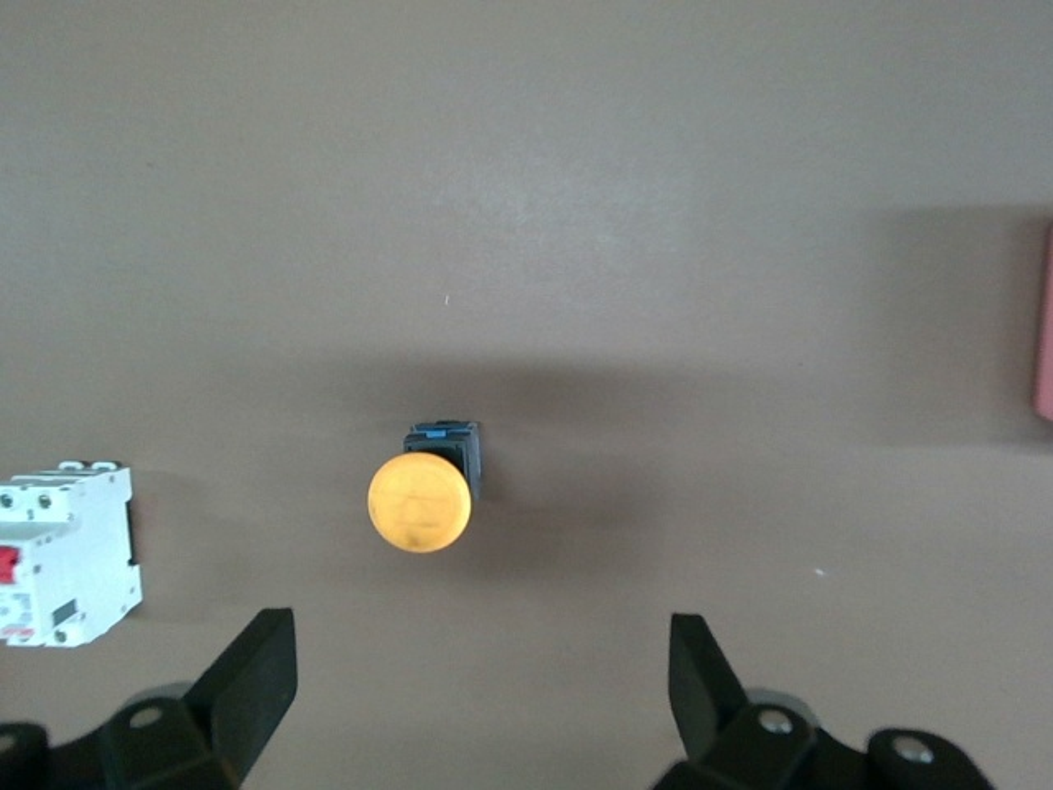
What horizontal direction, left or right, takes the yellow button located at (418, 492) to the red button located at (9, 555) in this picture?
left
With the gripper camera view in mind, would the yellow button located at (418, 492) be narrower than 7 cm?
yep
